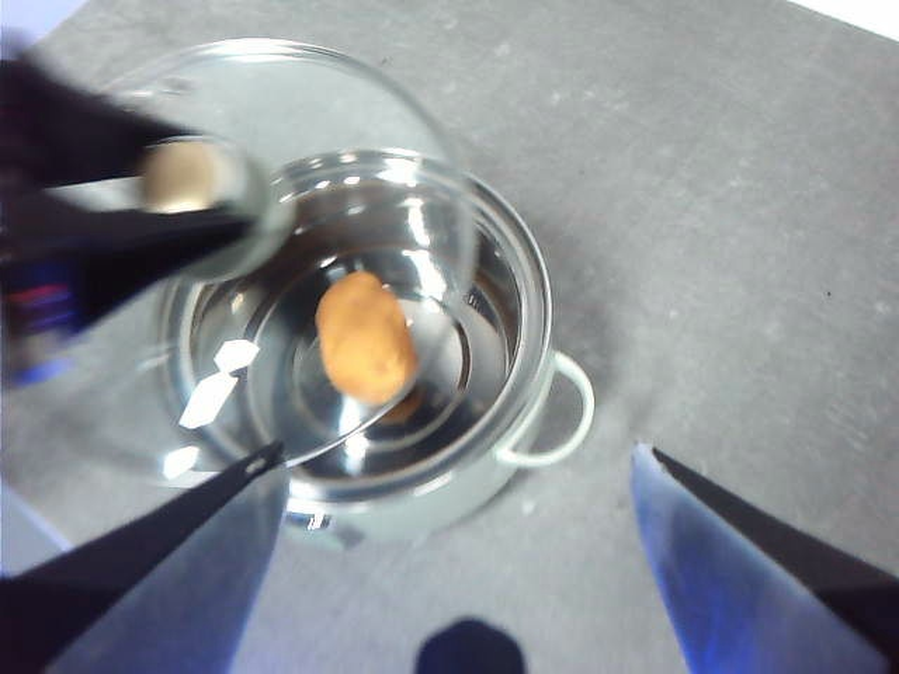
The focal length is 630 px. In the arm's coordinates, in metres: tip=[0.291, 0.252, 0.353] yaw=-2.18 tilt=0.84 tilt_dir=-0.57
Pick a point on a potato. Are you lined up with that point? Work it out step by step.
Potato: at (364, 339)
Spot straight below the gripper: (471, 597)
Gap right in the picture ≈ -0.069 m
Gap up in the picture ≈ 0.144 m
Picture right, in the arm's axes = (cos(yaw), sin(yaw)) = (cos(-2.18), sin(-2.18)) = (-0.572, -0.820)
Picture up, in the arm's axes = (-sin(yaw), cos(yaw)) = (0.820, -0.572)
Move = gap right × picture right + gap up × picture up = -0.069 × (-0.572, -0.820) + 0.144 × (0.820, -0.572) = (0.158, -0.026) m
Goal = tip + move = (0.291, 0.252) + (0.158, -0.026) = (0.449, 0.226) m
Length of the move = √(0.158² + (-0.026)²) = 0.160 m
Lined up (within 0.02 m)? 0.160 ≥ 0.02, so no
